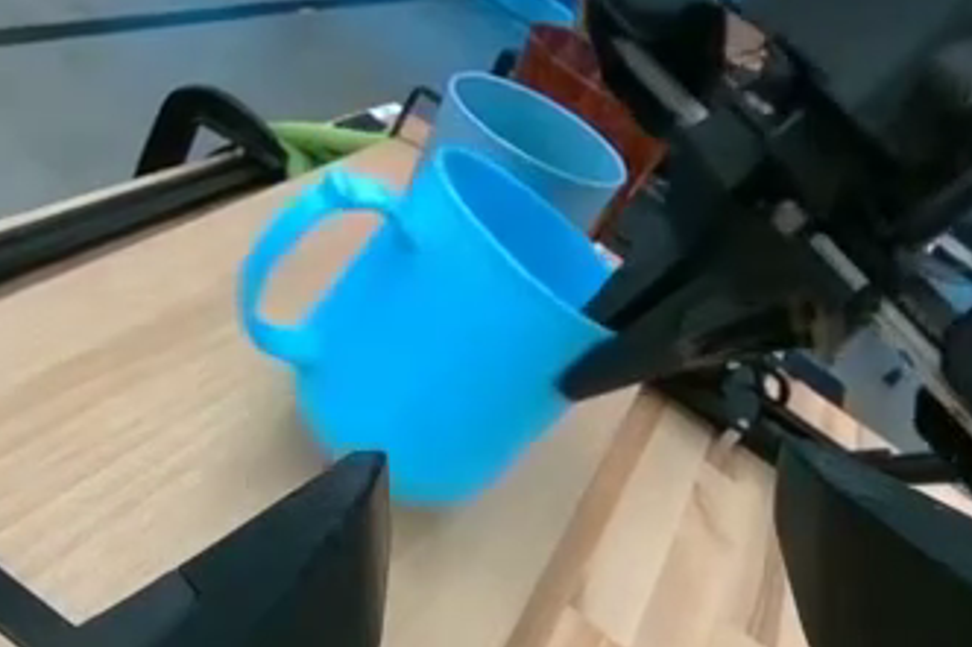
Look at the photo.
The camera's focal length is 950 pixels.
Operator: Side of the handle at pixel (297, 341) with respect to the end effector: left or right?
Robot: Left
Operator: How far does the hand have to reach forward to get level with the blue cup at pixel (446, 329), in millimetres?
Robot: 158 millimetres
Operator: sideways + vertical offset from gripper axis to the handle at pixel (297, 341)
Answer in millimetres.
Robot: Left by 69 millimetres, down by 46 millimetres
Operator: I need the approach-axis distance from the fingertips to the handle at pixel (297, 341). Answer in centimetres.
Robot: 16.8 centimetres
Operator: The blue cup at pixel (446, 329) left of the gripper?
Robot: Yes
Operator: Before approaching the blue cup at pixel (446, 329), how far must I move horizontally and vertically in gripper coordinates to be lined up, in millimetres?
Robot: Left by 24 millimetres, down by 39 millimetres
